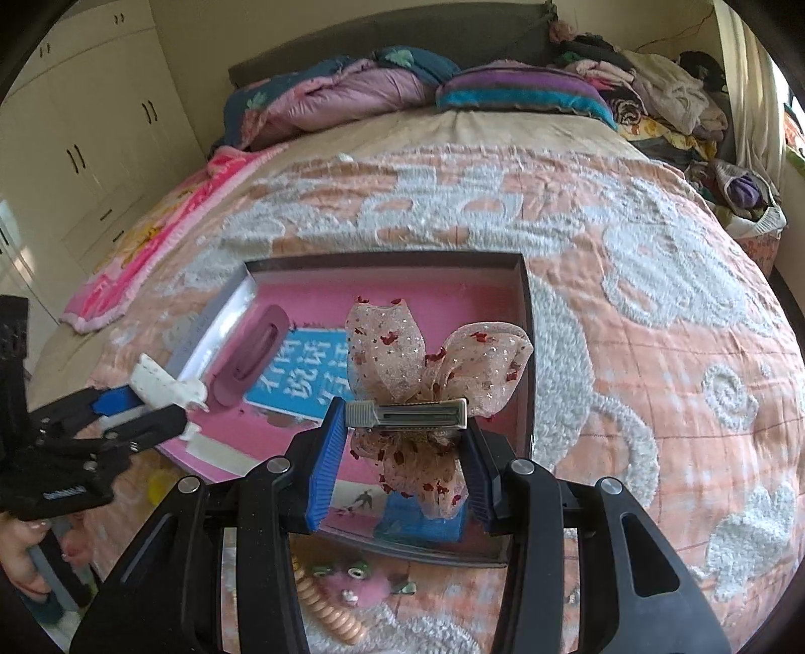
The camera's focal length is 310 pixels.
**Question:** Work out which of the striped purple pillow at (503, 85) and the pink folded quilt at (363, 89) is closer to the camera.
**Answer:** The striped purple pillow.

